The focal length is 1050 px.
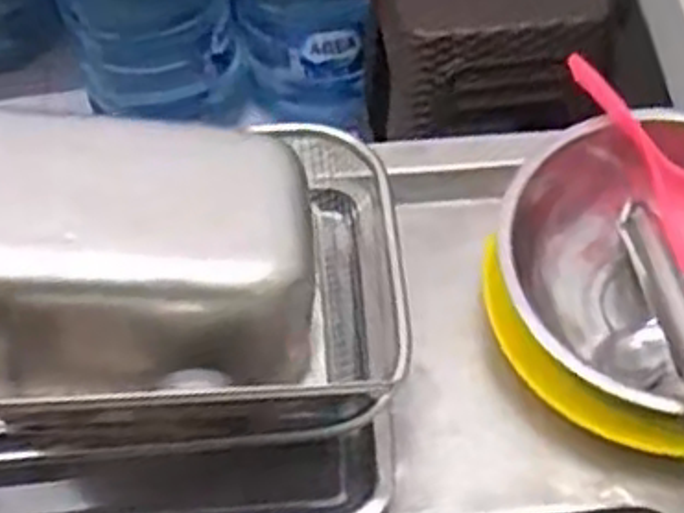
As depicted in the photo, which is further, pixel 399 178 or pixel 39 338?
pixel 399 178

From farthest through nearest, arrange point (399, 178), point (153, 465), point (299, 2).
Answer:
1. point (299, 2)
2. point (399, 178)
3. point (153, 465)

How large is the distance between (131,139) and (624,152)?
29.6 cm

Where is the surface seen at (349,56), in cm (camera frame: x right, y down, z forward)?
(1.3, -33.2, 174.2)

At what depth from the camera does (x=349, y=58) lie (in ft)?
5.725

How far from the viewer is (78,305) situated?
1.676ft

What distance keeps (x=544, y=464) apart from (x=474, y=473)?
0.128 ft

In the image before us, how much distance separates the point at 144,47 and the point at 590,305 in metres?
1.260

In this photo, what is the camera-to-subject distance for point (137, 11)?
167.7 centimetres

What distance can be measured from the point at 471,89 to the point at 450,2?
35.1 cm

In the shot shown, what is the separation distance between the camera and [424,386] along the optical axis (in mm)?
607

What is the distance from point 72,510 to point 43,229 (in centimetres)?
16.1

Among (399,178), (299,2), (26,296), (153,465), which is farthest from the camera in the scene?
(299,2)

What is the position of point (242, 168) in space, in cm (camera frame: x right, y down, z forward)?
(-5.1, -4.6, 55.2)

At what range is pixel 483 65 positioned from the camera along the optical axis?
4.336 ft

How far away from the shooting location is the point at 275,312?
52.9 centimetres

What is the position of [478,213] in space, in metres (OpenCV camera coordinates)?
(0.090, -0.029, 0.692)

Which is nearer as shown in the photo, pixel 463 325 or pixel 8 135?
pixel 8 135

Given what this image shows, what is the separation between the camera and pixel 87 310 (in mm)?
516

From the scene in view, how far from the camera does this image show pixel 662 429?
530mm

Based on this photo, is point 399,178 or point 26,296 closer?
point 26,296

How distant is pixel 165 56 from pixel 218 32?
0.337 feet

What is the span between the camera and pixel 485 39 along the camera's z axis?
1309mm
